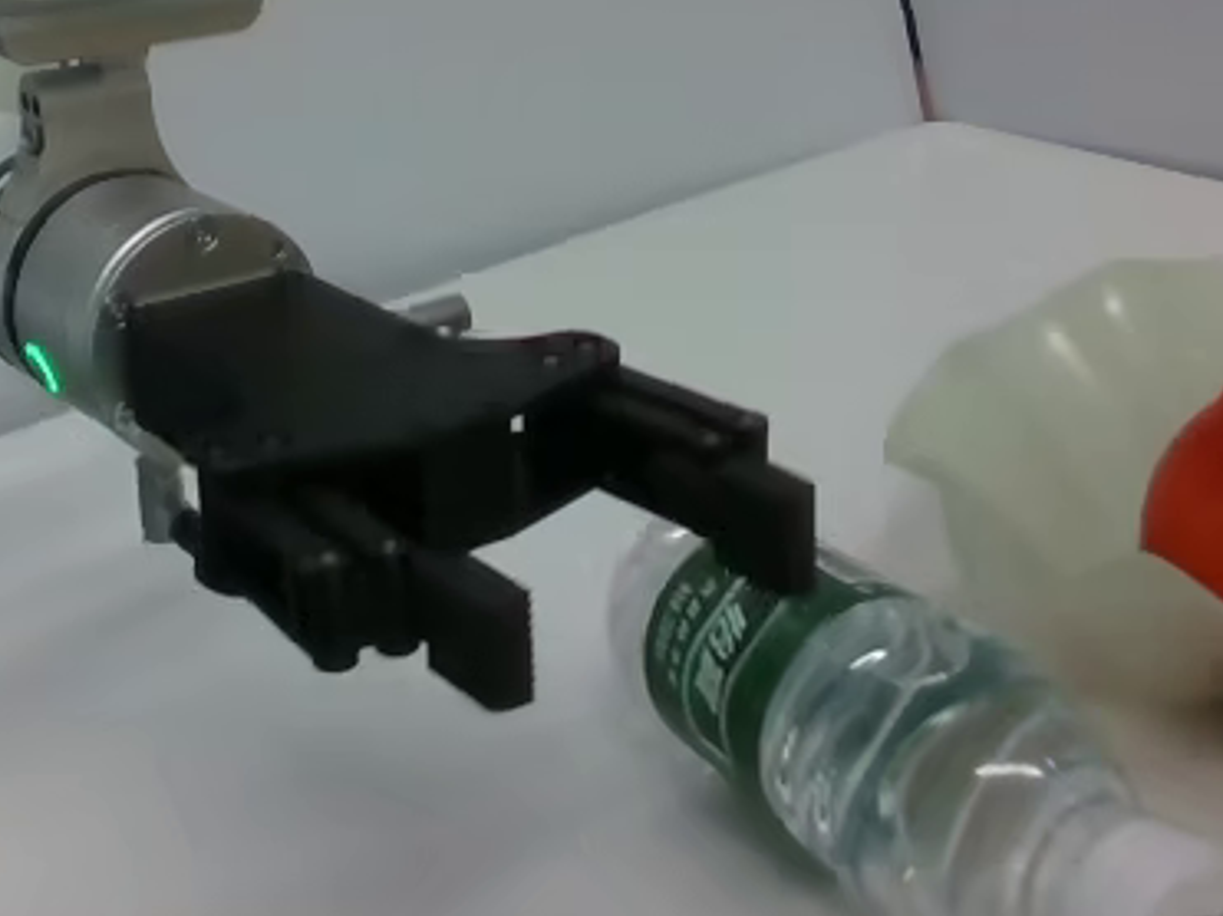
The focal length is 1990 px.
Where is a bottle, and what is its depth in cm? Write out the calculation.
Pixel: (885, 729)
Edge pixels: (831, 875), (1028, 662)
Apparent size = √((1028 - 831)² + (875 - 662)²) = 290 px
Actual size ≈ 5.9 cm
Depth = focal length · actual size / apparent size = 1990 · 5.9 / 290 = 40.5 cm
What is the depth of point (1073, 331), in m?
0.568
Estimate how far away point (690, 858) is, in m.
0.464
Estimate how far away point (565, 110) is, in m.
0.957
